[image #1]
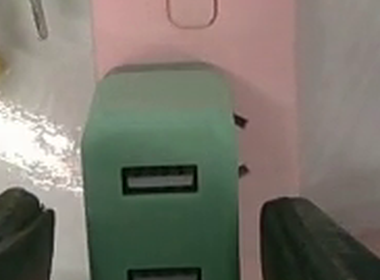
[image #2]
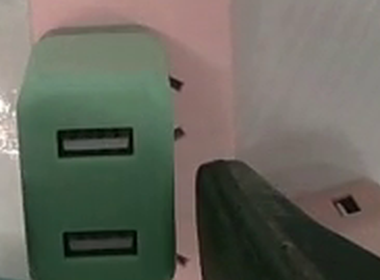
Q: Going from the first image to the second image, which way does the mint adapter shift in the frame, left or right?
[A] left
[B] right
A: [A]
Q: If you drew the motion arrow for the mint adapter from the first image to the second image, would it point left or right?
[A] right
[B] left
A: [B]
